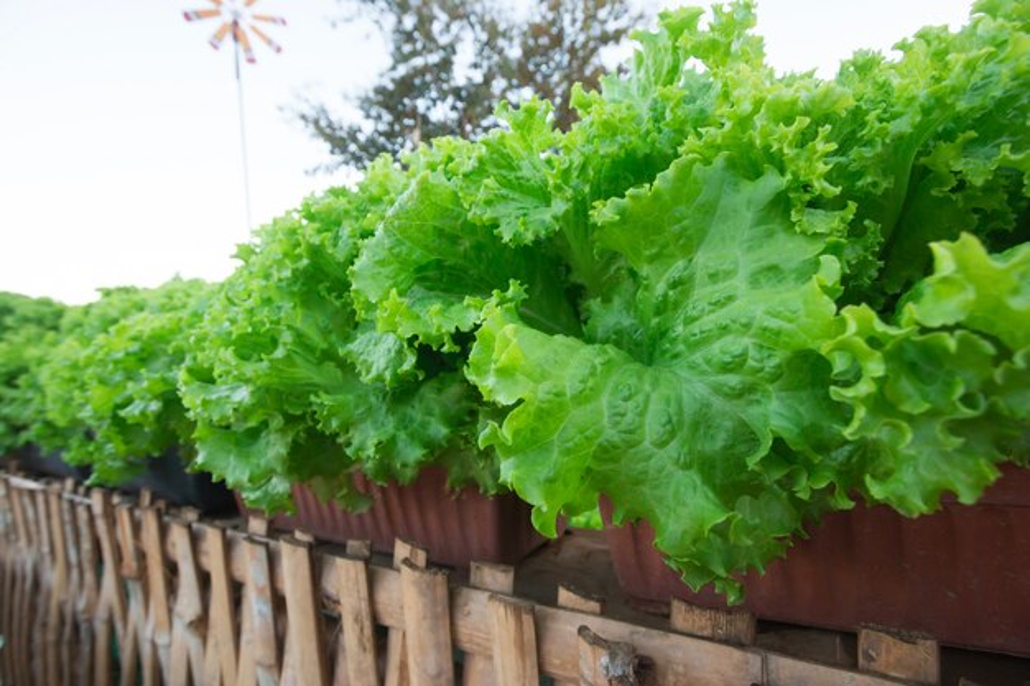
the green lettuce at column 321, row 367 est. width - 0.26 m
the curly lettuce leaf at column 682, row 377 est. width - 0.21 m
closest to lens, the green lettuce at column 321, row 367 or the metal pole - the green lettuce
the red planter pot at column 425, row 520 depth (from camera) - 0.82 m
